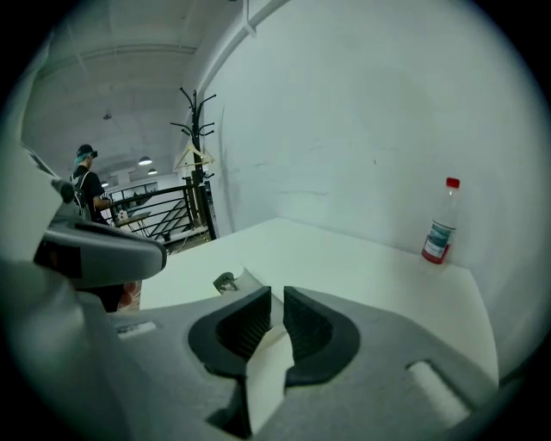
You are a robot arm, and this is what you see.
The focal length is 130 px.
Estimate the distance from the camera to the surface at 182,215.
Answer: Close to 2867mm.
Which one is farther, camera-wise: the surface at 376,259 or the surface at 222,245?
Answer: The surface at 222,245 sits farther back.
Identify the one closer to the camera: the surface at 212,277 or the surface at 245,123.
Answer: Closer: the surface at 212,277
